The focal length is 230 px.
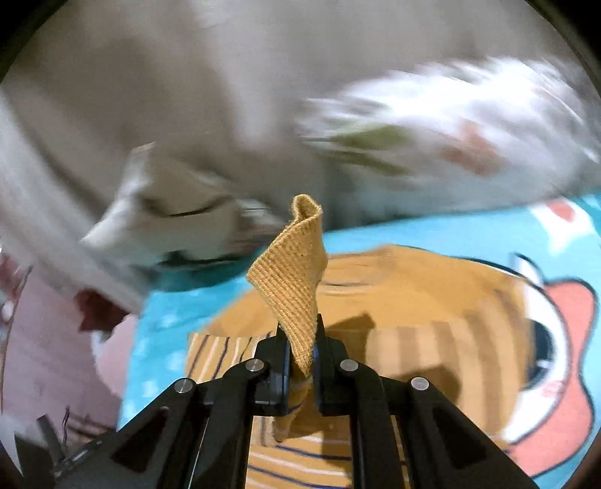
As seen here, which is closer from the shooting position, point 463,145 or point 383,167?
point 463,145

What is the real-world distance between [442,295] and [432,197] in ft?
0.375

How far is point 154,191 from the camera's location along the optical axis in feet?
0.715

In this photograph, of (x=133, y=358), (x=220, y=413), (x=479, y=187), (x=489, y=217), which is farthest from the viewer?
(x=133, y=358)

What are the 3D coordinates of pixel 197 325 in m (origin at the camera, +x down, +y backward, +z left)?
(0.128, -0.375, 0.179)

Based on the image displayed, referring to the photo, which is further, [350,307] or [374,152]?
[350,307]

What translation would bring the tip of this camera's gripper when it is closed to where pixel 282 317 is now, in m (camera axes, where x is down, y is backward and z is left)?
(-0.012, 0.041, 0.007)

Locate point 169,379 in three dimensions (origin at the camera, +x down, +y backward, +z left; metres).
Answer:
(0.225, -0.326, 0.229)

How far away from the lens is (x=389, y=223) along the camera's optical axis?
32.2 cm

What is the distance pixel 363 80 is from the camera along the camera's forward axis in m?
0.174

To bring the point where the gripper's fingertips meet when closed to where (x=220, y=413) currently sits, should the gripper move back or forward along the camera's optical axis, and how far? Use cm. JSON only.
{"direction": "back", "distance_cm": 7.6}

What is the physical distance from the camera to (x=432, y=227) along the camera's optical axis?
0.914 feet

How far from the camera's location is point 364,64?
0.162m

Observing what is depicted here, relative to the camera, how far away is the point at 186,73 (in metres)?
0.178

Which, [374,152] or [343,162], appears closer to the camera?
[374,152]

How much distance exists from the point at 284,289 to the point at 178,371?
369 millimetres

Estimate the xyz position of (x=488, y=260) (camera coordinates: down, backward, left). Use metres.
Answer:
(0.007, -0.212, -0.237)

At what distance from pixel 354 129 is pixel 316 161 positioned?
0.090 meters

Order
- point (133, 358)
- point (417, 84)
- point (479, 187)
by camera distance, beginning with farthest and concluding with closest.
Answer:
point (133, 358)
point (479, 187)
point (417, 84)

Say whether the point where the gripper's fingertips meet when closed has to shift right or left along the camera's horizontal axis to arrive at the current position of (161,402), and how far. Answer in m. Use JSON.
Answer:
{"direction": "left", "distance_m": 0.044}

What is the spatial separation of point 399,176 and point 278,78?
0.171m

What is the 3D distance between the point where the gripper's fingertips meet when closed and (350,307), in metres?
0.151

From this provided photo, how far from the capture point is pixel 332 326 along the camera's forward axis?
260 millimetres

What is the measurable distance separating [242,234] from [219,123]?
0.545 ft

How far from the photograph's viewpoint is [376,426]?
0.048 m

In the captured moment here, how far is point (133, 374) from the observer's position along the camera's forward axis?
0.371 m
